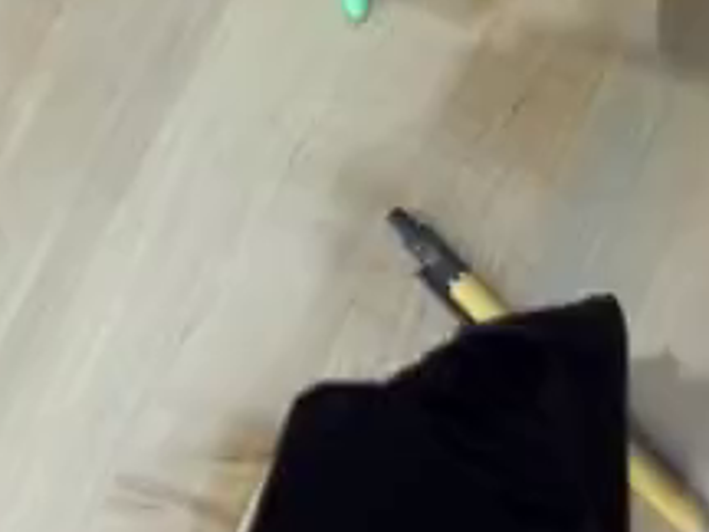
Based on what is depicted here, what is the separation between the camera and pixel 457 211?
0.41 metres

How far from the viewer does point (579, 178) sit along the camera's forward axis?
39.7cm

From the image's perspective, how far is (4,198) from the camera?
458 millimetres

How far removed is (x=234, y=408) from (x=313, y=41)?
0.428 ft

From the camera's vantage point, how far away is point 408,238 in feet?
1.32

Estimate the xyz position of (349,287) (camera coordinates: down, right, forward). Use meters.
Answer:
(0.007, -0.001, 0.413)

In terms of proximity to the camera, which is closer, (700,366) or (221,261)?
(700,366)

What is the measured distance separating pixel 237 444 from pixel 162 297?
0.06 metres

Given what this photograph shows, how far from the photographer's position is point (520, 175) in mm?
403

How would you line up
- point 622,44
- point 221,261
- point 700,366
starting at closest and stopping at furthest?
1. point 700,366
2. point 622,44
3. point 221,261

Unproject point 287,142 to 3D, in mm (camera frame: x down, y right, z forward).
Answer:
(-43, -22, 430)

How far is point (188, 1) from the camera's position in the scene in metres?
0.45

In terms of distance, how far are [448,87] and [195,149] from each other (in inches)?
3.60

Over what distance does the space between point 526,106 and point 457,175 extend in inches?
1.32

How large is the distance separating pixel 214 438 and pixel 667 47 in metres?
0.20

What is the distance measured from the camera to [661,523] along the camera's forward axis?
36.7 cm

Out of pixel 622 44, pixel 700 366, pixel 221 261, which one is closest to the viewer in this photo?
pixel 700 366

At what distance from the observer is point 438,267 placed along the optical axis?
396 mm

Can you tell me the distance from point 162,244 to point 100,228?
2.4 cm

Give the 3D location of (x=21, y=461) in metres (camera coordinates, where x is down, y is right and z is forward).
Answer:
(0.065, -0.108, 0.436)

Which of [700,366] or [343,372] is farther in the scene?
[343,372]

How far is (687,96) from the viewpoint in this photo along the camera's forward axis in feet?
1.28
